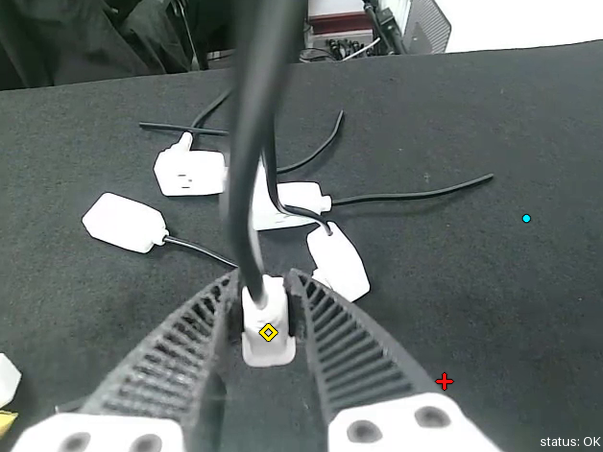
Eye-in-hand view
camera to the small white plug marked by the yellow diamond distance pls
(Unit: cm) Roughly 12.4 cm.
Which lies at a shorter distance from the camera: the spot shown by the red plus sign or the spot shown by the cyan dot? The spot shown by the red plus sign.
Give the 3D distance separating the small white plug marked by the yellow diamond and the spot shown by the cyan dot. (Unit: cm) Estimated: 23.5 cm.
